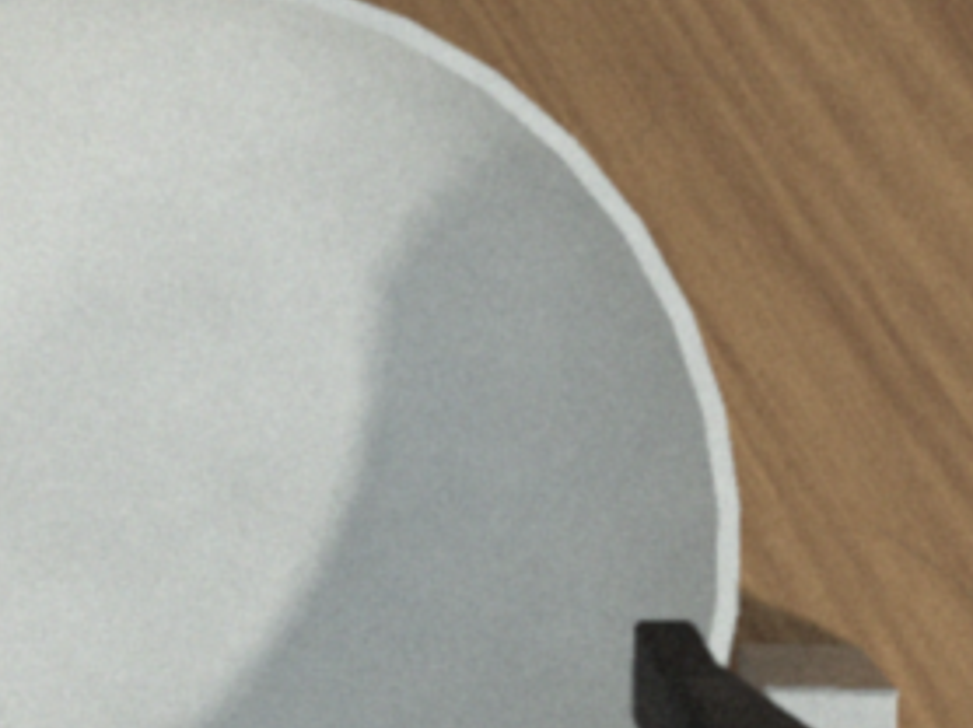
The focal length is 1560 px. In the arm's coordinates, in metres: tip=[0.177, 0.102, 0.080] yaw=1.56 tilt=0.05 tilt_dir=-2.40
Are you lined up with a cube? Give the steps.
Cube: at (831, 694)
Spot straight below the gripper: (299, 384)
Error right in the image ≈ 0.088 m
Error up in the image ≈ -0.046 m
Image right, in the arm's axes = (cos(yaw), sin(yaw)) = (cos(1.56), sin(1.56)) = (0.011, 1.000)
Image up, in the arm's axes = (-sin(yaw), cos(yaw)) = (-1.000, 0.011)
Move = error right × image right + error up × image up = 0.088 × (0.011, 1.000) + (-0.046) × (-1.000, 0.011) = (0.047, 0.087) m
Goal = tip + move = (0.177, 0.102) + (0.047, 0.087) = (0.224, 0.189) m
Distance to move = √(0.047² + 0.087²) = 0.099 m
Lined up (within 0.02 m)? 0.099 ≥ 0.02, so no
